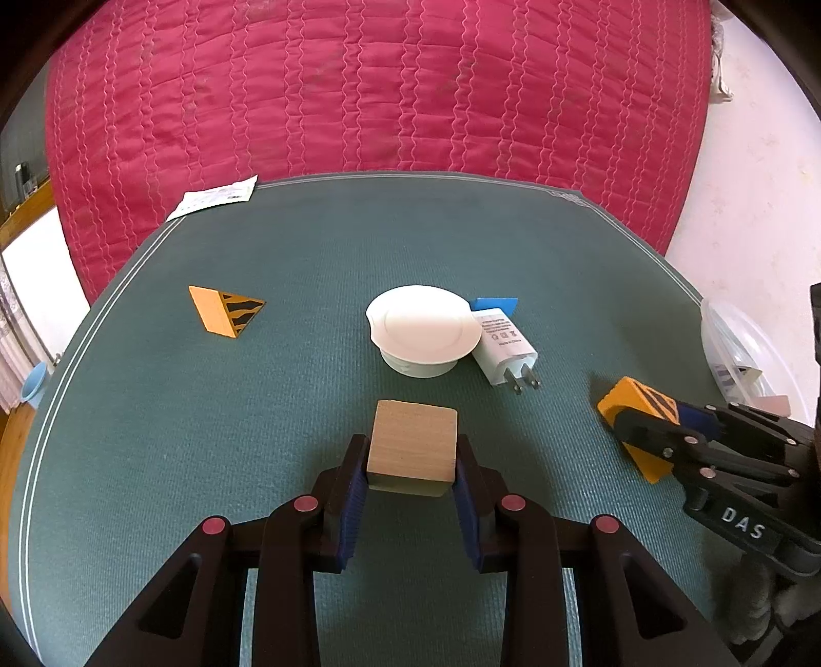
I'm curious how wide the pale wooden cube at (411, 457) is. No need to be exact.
1 inch
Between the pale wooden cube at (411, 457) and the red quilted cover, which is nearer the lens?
The pale wooden cube
